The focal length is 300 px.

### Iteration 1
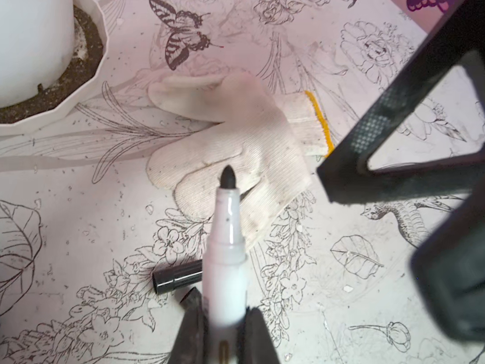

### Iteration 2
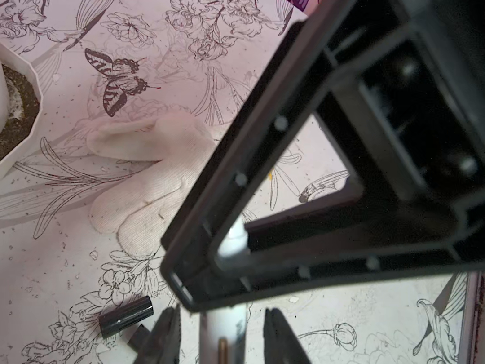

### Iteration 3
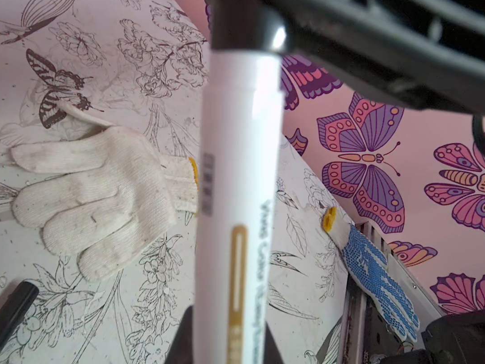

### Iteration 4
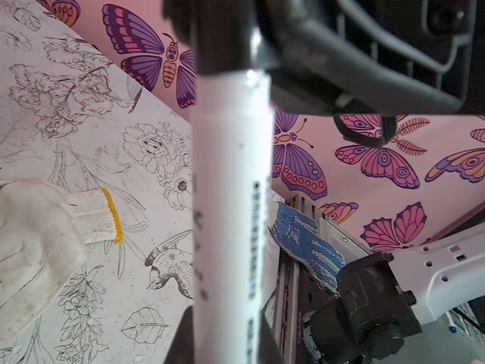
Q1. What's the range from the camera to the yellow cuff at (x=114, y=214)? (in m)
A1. 0.355

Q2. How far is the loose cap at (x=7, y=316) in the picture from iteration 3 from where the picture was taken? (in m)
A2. 0.175

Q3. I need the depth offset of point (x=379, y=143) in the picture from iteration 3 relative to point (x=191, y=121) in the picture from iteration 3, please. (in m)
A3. 0.174

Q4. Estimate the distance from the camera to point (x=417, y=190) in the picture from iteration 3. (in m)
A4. 0.594

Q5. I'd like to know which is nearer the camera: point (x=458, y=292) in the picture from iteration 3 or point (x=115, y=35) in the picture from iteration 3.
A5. point (x=115, y=35) in the picture from iteration 3

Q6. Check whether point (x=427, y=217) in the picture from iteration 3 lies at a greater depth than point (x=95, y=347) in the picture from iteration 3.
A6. yep

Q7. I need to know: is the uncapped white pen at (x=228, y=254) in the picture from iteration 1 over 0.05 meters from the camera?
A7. yep

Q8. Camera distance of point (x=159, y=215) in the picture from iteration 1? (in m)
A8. 0.215

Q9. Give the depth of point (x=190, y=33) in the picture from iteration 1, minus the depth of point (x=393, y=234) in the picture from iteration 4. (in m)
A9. -0.422

